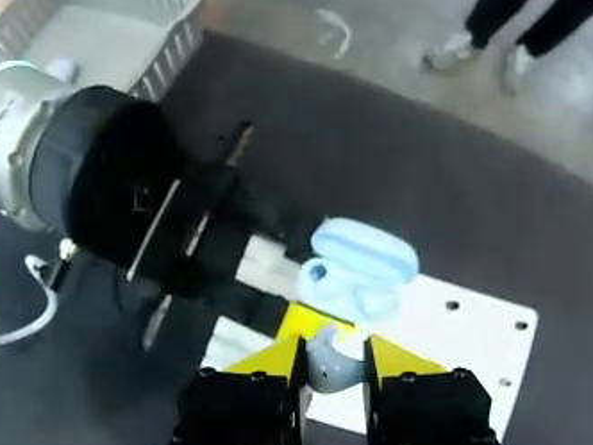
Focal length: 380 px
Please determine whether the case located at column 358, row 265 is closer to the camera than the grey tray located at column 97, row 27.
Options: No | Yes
Yes
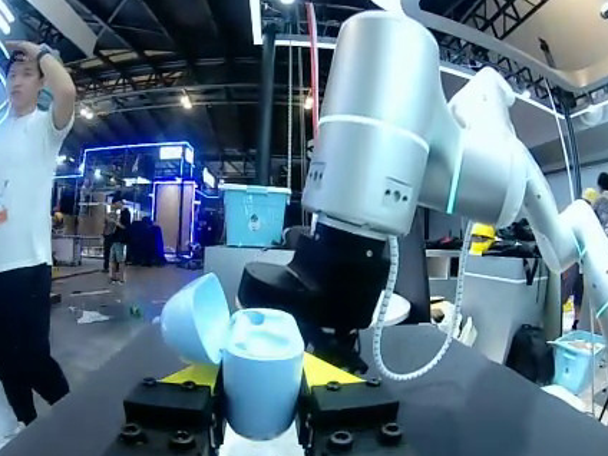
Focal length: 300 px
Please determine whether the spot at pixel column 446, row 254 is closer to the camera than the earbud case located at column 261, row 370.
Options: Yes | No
No
